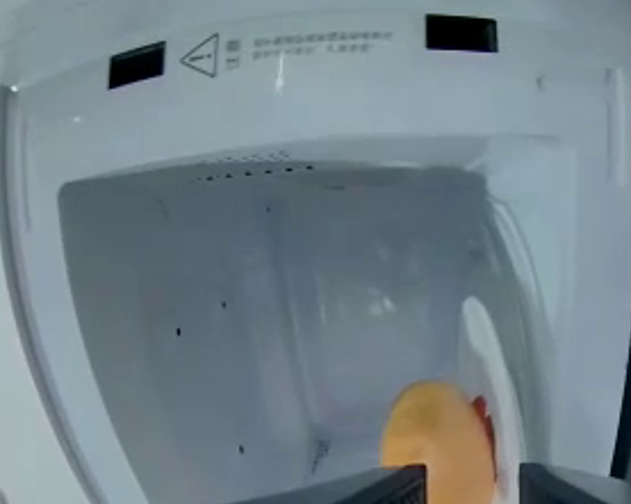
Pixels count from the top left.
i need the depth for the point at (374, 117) roughly 0.101 m
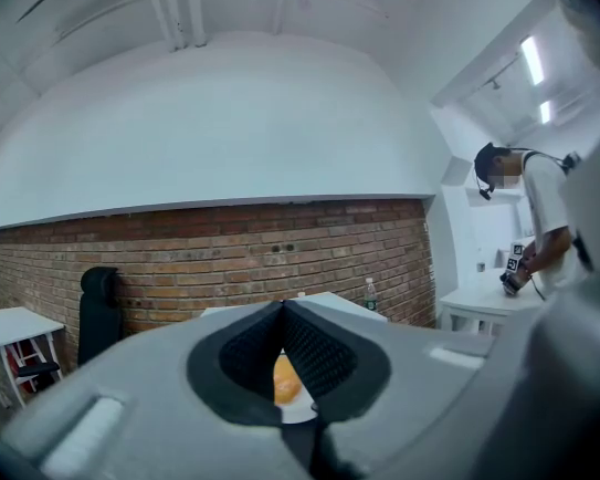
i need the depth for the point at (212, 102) roughly 0.665 m
